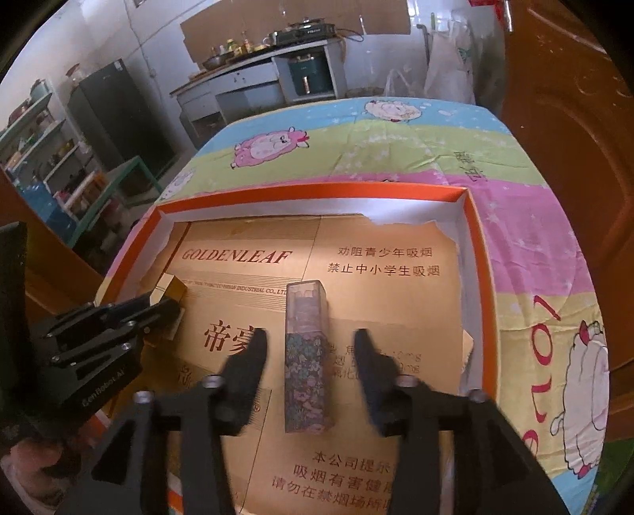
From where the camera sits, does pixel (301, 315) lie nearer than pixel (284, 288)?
Yes

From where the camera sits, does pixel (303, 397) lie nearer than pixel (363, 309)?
Yes

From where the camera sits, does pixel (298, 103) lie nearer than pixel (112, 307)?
No

